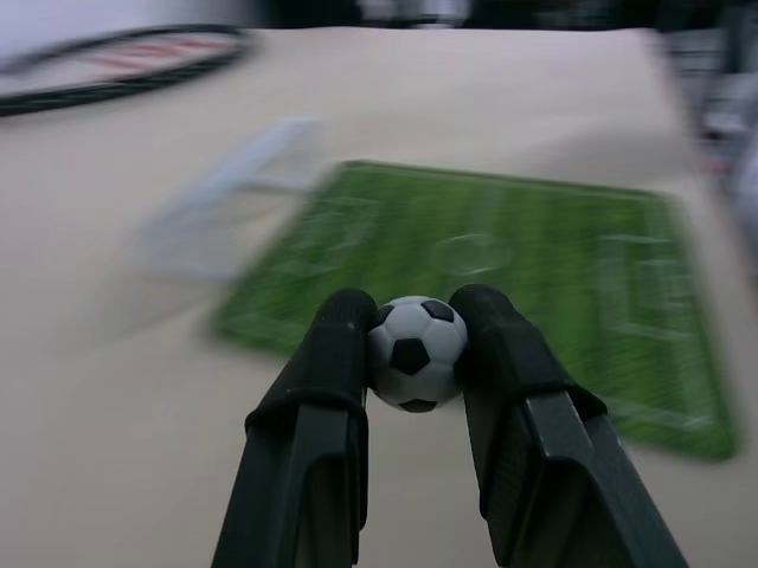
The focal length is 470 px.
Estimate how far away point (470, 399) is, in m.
0.084
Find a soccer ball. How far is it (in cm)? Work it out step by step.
Location: (419, 336)
Opposite edges: (407, 411), (423, 297)
Apparent span = √((423 − 407)² + (411 − 297)²) = 115 px
Actual span ≈ 2.1 cm
Depth = focal length × actual span / apparent span = 470 × 2.1 / 115 = 8.6 cm
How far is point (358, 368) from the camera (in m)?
0.071
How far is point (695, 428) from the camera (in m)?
0.164
